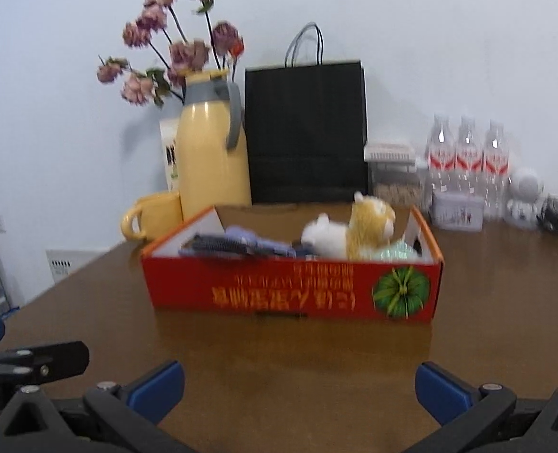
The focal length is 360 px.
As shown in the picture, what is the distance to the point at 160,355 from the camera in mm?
318

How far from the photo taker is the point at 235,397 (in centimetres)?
25.9

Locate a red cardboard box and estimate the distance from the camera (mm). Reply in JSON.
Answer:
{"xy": [296, 287], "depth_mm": 353}

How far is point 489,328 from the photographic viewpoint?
12.42 inches

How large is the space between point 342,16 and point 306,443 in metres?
0.82

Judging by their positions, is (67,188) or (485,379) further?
(67,188)

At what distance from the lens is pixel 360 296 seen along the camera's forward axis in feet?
1.12

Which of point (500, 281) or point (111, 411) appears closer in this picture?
point (111, 411)

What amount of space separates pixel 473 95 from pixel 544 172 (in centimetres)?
24.9

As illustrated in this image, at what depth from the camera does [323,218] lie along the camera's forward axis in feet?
1.62

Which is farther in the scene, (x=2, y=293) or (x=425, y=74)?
(x=2, y=293)

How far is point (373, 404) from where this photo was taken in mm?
240

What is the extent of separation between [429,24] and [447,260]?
0.55m

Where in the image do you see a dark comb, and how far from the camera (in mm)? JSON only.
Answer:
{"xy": [224, 244], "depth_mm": 341}

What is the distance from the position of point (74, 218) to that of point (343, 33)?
105.0cm

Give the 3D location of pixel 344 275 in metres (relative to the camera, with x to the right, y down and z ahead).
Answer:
(0.063, 0.047, 0.338)

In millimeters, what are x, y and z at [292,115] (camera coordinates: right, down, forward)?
(26, -233, 714)

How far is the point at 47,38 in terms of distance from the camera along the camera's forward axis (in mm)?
961

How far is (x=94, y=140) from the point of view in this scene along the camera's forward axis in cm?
101.6
